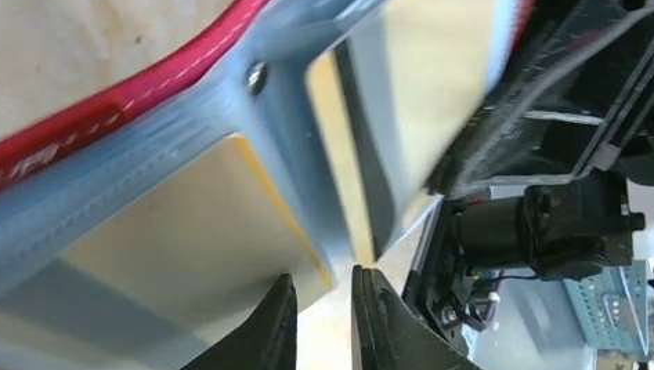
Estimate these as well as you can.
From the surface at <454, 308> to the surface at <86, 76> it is 35.2 centimeters.
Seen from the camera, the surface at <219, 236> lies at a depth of 12.2 centimeters.
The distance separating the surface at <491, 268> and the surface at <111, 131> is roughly 46.4 centimeters.
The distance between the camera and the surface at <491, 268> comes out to 51.4 centimeters.
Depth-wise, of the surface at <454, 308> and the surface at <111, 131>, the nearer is the surface at <111, 131>.
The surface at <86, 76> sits 24.5 centimeters from the camera.
